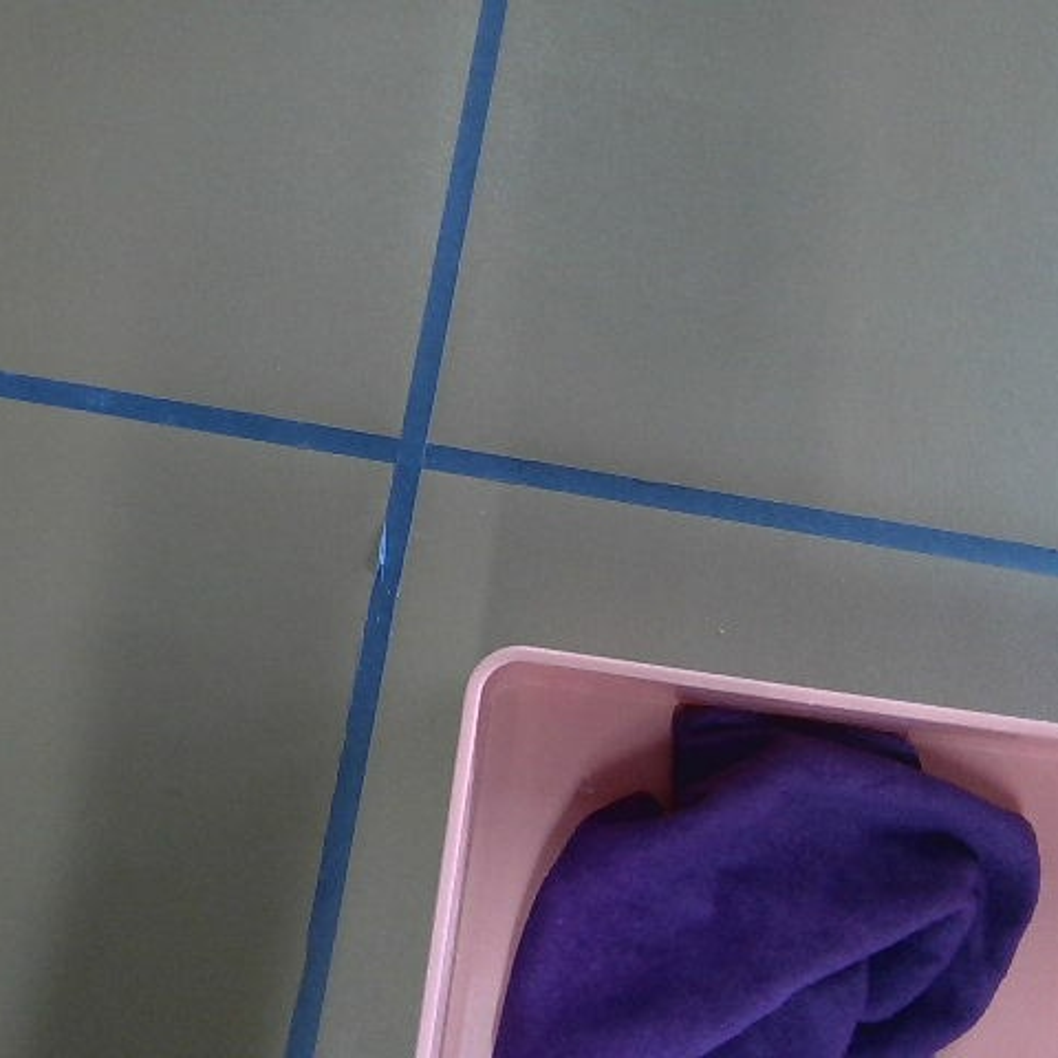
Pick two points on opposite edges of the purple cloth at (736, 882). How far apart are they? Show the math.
Physical size: about 17.6 cm
Endpoints: (545, 882), (1037, 882)
Size in the image = 1037 - 545 = 492 px
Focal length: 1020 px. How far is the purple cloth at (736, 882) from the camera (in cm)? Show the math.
Distance from the camera = focal length * physical size / size in the image = 1020 * 17.6 / 492 = 36.5 cm
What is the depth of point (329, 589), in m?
0.390
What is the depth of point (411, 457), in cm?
39.7
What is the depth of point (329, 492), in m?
0.395
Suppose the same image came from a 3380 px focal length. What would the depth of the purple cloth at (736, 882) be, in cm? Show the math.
Distance from the camera = focal length * physical size / size in the image = 3380 * 17.6 / 492 = 120.9 cm
